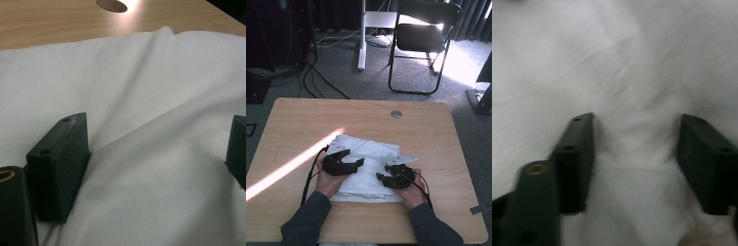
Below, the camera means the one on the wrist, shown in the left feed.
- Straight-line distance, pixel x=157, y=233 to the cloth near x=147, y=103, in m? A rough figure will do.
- Looks like 0.09 metres.
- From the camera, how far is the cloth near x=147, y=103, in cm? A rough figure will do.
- I'd estimate 16 centimetres.
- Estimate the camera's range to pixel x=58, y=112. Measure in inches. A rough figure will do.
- Pixel x=58, y=112 sits about 6 inches away.
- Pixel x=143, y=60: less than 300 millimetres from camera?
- yep
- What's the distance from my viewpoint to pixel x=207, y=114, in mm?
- Depth: 160 millimetres.
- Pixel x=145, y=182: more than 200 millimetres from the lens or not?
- nope
